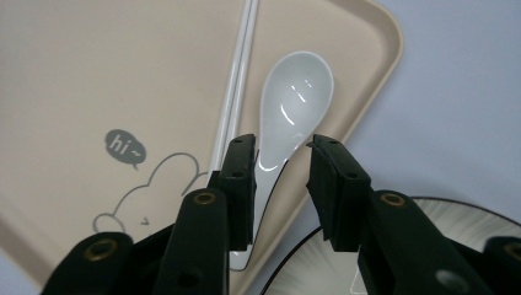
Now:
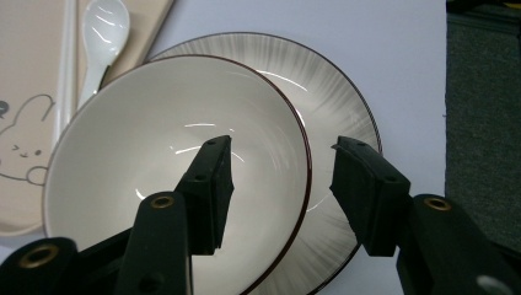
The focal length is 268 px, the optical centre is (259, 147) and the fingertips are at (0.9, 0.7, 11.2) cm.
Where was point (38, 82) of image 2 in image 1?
[184, 141]
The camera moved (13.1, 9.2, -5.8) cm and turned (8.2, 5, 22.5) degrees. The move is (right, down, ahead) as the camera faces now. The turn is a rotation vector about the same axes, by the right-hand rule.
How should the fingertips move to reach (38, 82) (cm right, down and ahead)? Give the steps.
Same point in image 1: (184, 141)
Lens distortion: small
Corrected for the turn = (184, 141) rotated by (-8.2, -5, -22.5) degrees = (169, 214)
Parallax in y = 214 - 82 = 132 px
Pixels from centre = 214 - 147 = 67 px
Depth = (focal length * move down - pixels from centre * move ahead) / parallax = (268 * 9.2 - 67 * (-5.8)) / 132 = (2465.6 - (-388.6)) / 132 = 2854.2 / 132 = 21.6 cm
Right of the camera ≈ -18.0 cm
Down from the camera ≈ -5.3 cm
From the fingertips = (right, down, depth) - fingertips = (-18.0, -5.3, 21.6) - (0.9, 0.7, 11.2) = (-18.9, -6.0, 10.4) cm
Between the fingers? no
